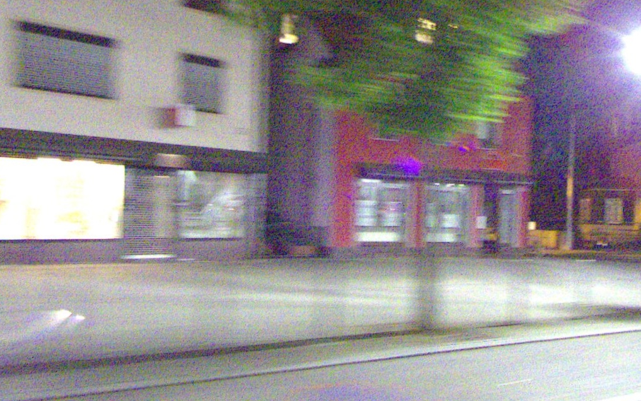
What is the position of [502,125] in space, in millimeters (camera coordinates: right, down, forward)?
(6975, -2739, 24770)

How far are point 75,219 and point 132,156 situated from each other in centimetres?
214

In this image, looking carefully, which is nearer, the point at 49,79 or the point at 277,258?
the point at 49,79

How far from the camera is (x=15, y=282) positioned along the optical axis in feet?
36.9

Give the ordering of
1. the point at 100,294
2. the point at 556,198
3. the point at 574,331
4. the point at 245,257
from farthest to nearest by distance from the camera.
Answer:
1. the point at 556,198
2. the point at 245,257
3. the point at 100,294
4. the point at 574,331

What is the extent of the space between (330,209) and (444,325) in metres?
12.5

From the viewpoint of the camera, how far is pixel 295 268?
16.3 m

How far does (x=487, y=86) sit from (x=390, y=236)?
1485cm

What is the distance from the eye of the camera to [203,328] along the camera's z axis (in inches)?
303

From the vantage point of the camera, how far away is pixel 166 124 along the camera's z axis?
1690cm

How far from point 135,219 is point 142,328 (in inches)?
364

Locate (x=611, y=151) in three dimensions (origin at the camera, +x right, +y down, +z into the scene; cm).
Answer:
(2120, -341, 4771)

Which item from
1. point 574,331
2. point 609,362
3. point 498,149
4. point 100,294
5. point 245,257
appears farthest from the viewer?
point 498,149

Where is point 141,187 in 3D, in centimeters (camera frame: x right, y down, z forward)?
(-531, -38, 1804)

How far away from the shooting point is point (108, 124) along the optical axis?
15852mm

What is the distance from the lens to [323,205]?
21.0m

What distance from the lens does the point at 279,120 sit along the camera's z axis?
75.0 ft

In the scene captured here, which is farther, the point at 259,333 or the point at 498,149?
the point at 498,149

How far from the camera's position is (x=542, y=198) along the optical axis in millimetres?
50553

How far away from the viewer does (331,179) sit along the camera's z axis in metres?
20.8

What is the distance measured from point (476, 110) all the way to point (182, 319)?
4.68 m

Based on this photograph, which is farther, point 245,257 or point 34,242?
point 245,257

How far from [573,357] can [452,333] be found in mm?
1434
